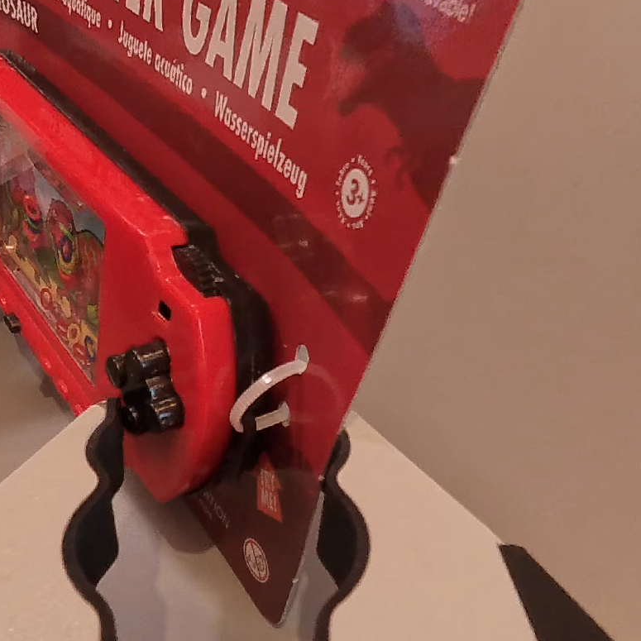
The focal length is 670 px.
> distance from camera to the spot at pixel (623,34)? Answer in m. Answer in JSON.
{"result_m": 0.303}
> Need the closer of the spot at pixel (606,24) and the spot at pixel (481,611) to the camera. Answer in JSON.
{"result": "spot at pixel (481,611)"}
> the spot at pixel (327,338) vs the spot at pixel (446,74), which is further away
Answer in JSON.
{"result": "spot at pixel (327,338)"}
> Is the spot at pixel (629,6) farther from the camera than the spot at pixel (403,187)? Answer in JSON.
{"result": true}
